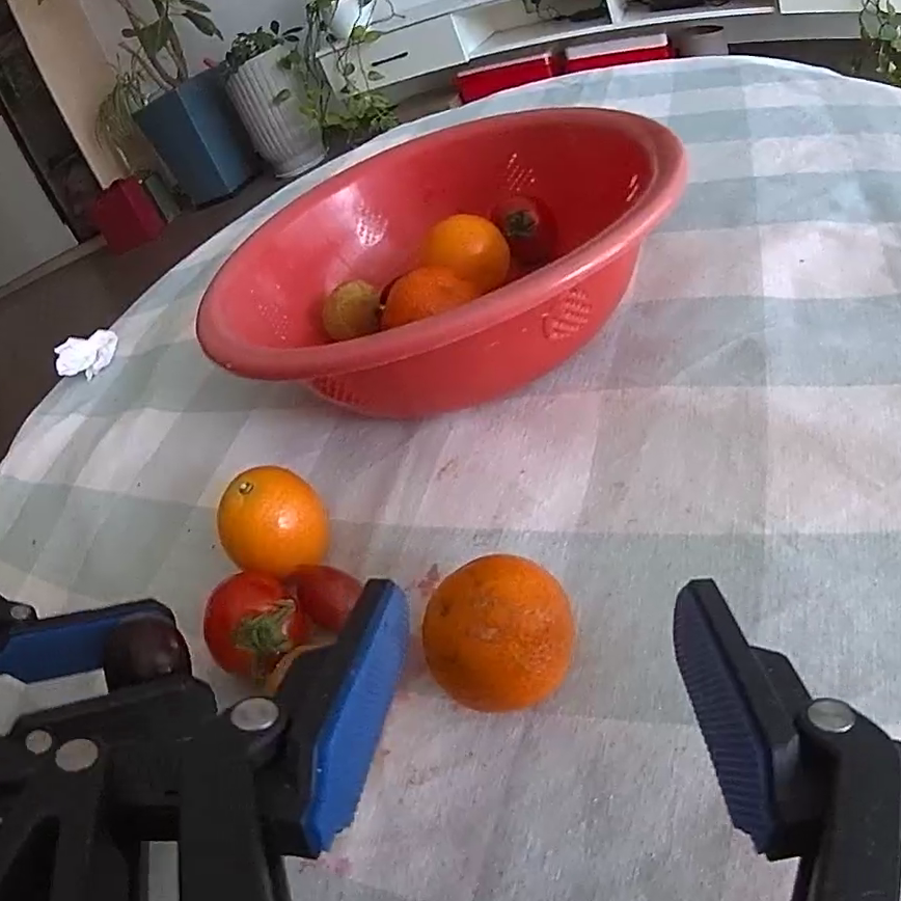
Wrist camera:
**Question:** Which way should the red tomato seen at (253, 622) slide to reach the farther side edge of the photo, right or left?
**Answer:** right

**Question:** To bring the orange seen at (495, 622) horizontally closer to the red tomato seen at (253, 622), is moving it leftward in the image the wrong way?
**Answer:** no

